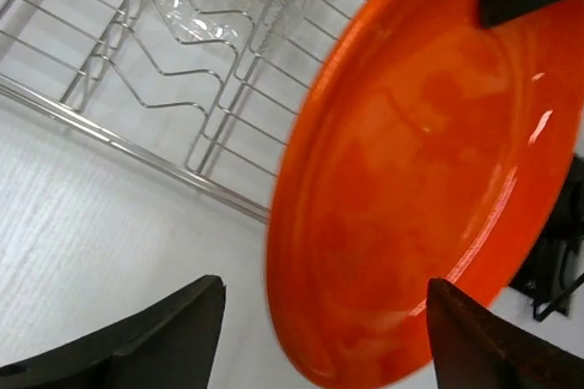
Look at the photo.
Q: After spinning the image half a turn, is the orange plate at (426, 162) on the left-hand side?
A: yes
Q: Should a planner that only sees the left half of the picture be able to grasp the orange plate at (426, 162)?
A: no
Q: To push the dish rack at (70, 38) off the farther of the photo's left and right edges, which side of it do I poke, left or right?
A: left
